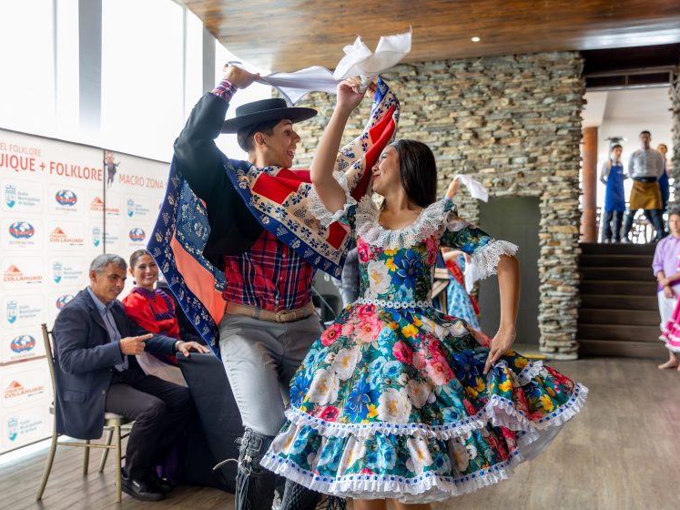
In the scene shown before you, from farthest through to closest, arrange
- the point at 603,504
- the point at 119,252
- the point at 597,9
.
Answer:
the point at 597,9
the point at 119,252
the point at 603,504

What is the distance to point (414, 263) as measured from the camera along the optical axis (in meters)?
1.97

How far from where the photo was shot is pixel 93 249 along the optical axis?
15.1ft

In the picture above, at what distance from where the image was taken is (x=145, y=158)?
16.8 ft

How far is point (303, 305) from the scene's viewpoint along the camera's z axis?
2.13 m

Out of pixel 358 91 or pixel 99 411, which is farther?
pixel 99 411

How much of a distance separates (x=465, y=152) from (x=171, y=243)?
6.87 metres

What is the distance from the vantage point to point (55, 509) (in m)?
3.15

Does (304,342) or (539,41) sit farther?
(539,41)

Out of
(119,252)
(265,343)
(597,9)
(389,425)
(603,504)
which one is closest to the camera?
(389,425)

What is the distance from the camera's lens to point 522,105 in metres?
8.21

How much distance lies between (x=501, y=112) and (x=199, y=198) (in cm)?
697

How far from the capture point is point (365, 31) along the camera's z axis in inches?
282

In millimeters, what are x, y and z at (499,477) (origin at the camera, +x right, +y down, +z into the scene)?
(413, 578, 1669)

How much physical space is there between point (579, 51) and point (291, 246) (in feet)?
23.7

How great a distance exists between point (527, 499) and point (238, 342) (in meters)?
2.12

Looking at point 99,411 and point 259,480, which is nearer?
point 259,480

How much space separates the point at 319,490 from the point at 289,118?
116 centimetres

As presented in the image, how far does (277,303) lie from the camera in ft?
6.66

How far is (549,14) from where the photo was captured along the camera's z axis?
6.66 m

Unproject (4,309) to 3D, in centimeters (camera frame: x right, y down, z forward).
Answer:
(-200, 32, 386)

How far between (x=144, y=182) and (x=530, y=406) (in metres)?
4.02

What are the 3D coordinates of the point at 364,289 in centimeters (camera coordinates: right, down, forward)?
(8, 11, 203)
